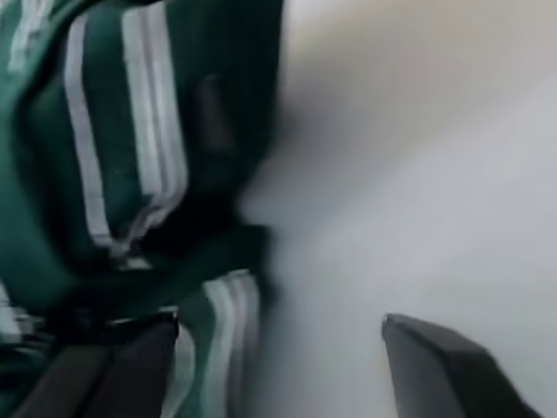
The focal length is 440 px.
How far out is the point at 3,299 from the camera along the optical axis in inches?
4.74

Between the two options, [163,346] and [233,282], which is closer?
[163,346]

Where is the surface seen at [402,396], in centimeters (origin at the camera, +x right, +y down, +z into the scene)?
(2.3, 3.5, 7.9)

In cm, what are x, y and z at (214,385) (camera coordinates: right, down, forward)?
(-1.6, 4.3, 10.3)

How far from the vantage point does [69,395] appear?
0.060 metres

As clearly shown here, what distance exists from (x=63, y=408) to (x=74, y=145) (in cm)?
8.5

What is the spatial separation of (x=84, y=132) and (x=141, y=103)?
0.018 m

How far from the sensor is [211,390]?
10.2 cm

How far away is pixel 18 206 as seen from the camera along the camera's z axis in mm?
119

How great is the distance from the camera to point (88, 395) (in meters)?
0.060

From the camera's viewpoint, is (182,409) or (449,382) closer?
(449,382)

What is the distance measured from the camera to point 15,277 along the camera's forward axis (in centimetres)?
12.1

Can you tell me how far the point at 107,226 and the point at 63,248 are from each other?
0.014m

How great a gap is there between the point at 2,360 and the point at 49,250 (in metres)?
0.035

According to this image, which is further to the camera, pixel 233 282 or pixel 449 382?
pixel 233 282

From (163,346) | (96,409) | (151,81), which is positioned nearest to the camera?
(96,409)

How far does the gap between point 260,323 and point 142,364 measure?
0.052m

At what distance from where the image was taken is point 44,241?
11.9 cm

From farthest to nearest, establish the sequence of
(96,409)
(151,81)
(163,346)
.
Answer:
(151,81) → (163,346) → (96,409)

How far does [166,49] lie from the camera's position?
123 mm

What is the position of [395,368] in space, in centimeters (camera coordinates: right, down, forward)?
(2.2, 3.1, 8.2)

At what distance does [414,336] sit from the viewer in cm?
7.8

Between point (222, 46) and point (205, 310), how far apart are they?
2.79 inches
